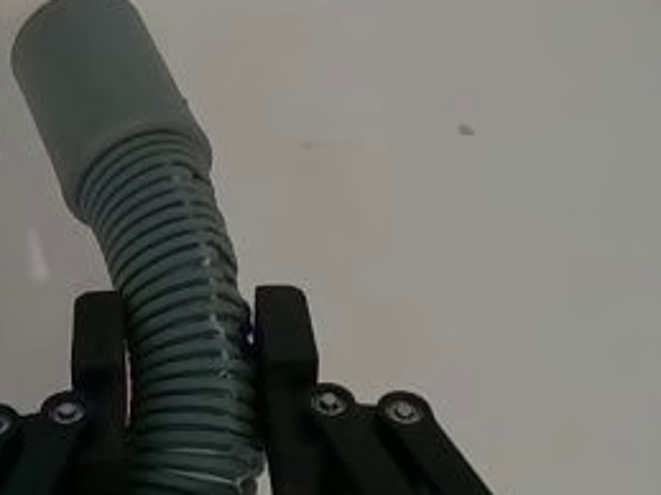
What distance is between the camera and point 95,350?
15.3cm

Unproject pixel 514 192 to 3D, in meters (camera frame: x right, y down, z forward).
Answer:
(0.049, -0.015, 0.288)

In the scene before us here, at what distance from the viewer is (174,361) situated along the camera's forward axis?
156mm

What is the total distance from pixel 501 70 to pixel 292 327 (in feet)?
0.564

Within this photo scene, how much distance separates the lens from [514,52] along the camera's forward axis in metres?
0.315

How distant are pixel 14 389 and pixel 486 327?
120mm

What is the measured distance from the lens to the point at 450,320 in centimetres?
25.8

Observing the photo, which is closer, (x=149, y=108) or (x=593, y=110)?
(x=149, y=108)

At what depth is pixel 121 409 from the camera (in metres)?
0.150

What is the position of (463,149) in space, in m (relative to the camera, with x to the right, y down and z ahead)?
(0.036, -0.027, 0.287)

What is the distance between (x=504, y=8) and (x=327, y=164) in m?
0.096

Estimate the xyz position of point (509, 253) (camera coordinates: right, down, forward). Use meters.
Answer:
(0.046, 0.002, 0.277)

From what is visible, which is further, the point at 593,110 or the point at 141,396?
the point at 593,110

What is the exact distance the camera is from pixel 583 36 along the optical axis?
1.095ft

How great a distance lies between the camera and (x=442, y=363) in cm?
25.1

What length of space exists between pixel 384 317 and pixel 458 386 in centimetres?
2.4

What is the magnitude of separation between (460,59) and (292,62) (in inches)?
2.20

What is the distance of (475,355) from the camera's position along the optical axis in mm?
256

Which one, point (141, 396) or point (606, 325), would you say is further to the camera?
point (606, 325)

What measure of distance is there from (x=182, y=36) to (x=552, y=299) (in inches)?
4.68

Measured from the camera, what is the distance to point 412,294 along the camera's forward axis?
0.256 m
